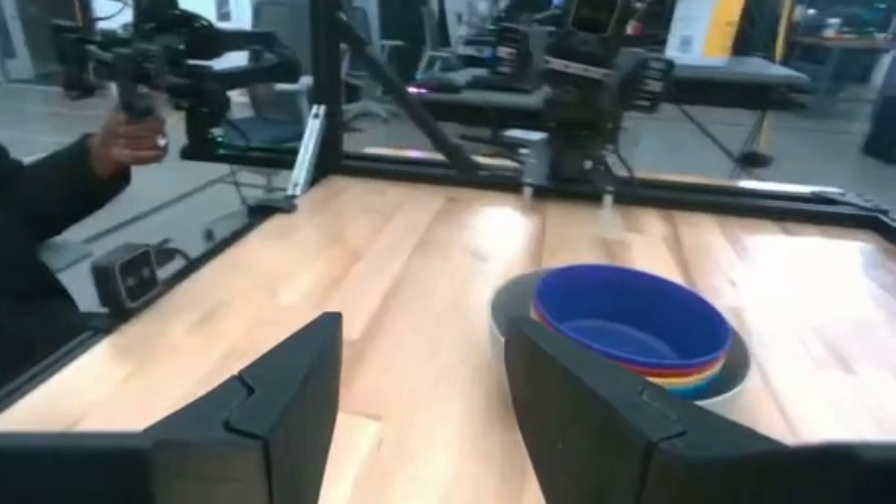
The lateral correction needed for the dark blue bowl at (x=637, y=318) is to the right.
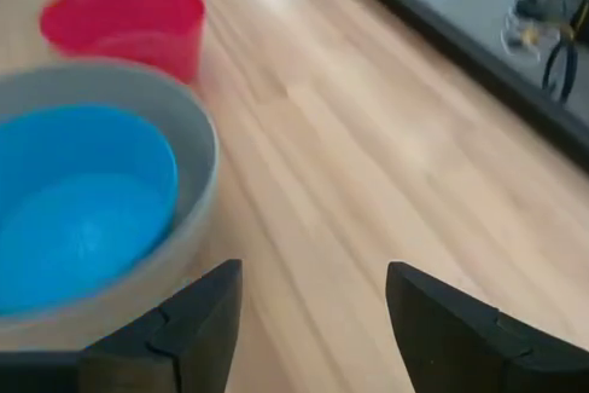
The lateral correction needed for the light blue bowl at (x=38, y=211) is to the left.
